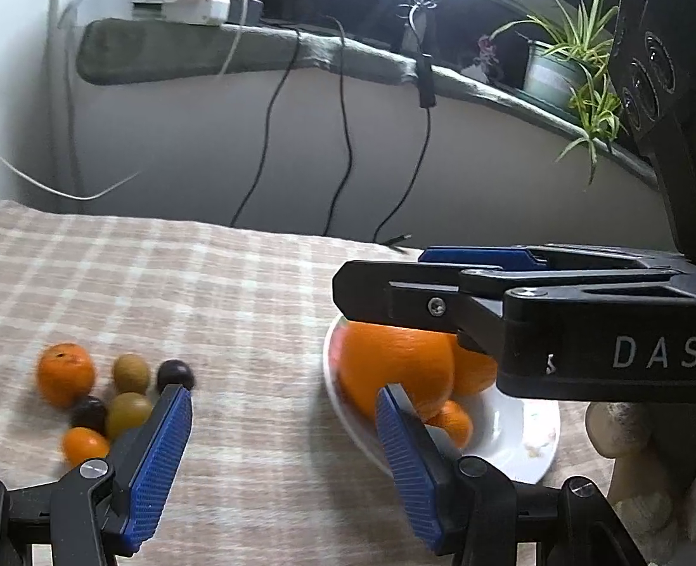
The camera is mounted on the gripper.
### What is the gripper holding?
Nothing, its jaws are empty.

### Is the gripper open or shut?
Open

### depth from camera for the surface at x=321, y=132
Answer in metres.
Close to 0.464 m.

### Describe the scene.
A gripper with blue ridged pads is over a table with a checked cloth. A white plate of orange fruit sits on the right, and a small group of round fruits lies on the left. Behind the table are a pale wall, hanging cables and a potted plant on a ledge.

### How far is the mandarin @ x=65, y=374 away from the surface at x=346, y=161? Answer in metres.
roughly 0.417 m

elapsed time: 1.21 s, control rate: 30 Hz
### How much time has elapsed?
1.21 s

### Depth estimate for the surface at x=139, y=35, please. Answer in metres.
Close to 0.349 m.

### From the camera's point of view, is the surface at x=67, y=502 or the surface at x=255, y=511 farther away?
That's the surface at x=255, y=511.

